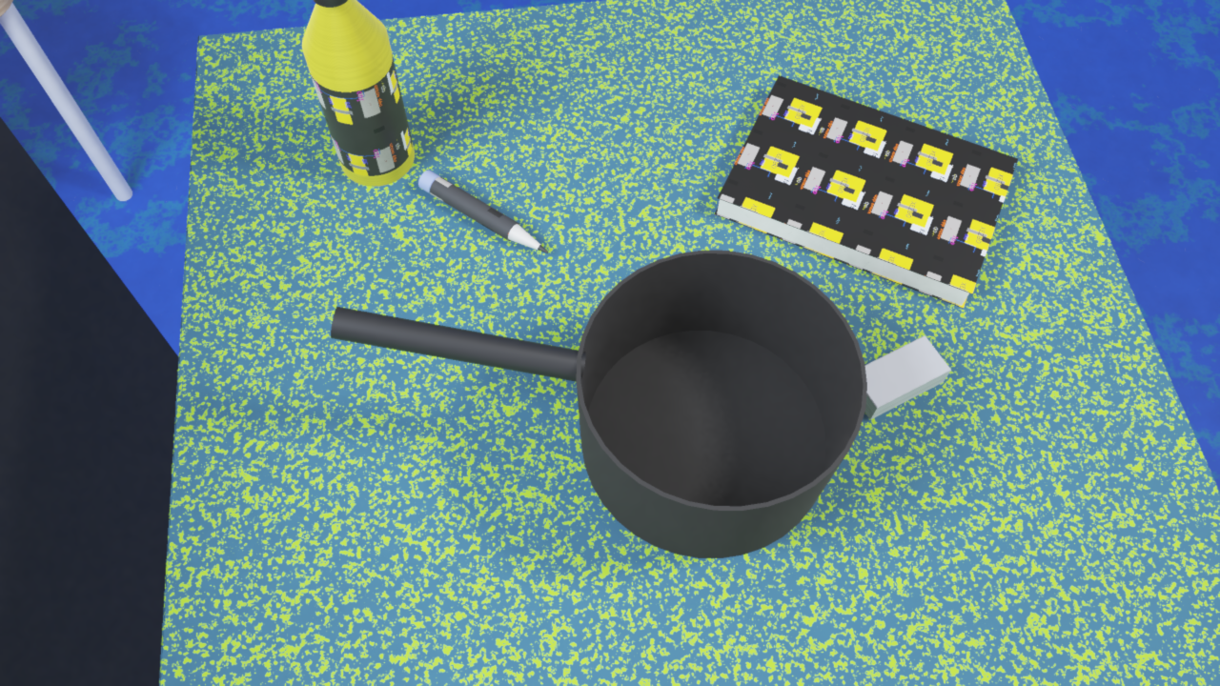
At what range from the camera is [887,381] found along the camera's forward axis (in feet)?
2.700

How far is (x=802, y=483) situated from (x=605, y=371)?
0.577 feet

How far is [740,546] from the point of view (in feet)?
2.477

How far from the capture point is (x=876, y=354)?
861mm

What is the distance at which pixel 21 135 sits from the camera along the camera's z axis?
6.122ft

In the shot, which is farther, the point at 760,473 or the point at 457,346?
the point at 760,473

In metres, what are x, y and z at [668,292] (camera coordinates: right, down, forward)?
(0.045, -0.038, 0.804)

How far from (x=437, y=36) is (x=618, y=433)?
0.451 metres

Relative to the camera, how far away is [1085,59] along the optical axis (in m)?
2.000

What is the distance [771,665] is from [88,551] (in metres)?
0.821

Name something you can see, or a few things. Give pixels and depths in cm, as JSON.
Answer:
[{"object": "pot", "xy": [689, 394], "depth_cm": 83.6}, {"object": "book", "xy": [868, 190], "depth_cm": 90.9}]

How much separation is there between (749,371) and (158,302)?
3.980ft

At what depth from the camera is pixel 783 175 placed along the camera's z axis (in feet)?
3.002

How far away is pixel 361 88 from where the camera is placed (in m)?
0.823

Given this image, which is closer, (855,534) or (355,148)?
(855,534)

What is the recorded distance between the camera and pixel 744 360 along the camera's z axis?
2.793 ft

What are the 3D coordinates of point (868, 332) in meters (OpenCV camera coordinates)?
(0.214, -0.009, 0.871)

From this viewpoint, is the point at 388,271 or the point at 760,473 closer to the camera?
the point at 760,473
